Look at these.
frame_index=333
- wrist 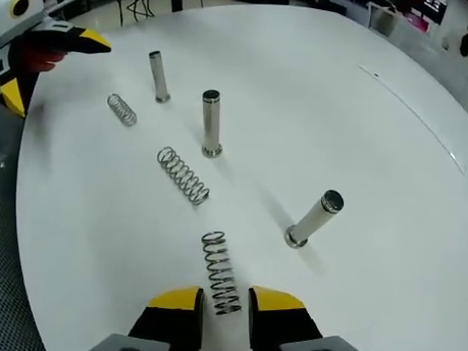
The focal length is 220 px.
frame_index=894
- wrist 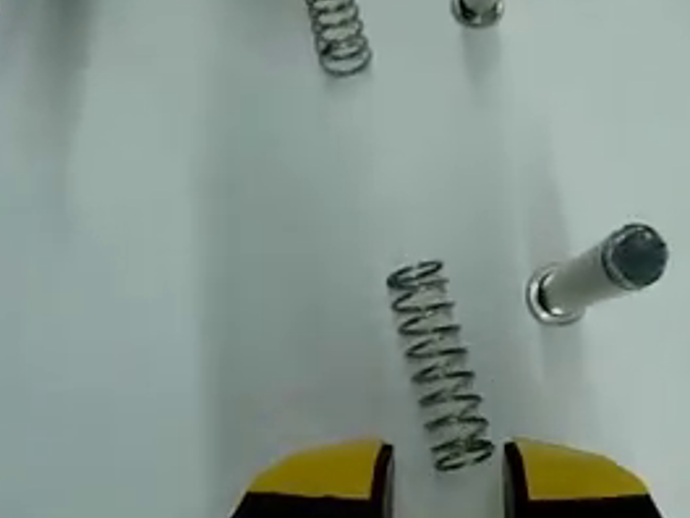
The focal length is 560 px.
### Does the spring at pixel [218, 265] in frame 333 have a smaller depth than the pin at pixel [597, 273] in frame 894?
Nope.

